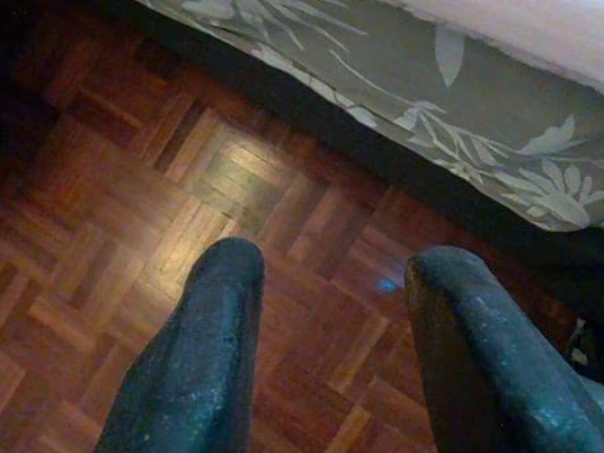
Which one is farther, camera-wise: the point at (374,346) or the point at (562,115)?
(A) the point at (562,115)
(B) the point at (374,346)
B
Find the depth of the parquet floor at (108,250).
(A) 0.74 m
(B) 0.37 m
A
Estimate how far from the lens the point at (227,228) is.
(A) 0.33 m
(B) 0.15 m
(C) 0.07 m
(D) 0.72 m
D
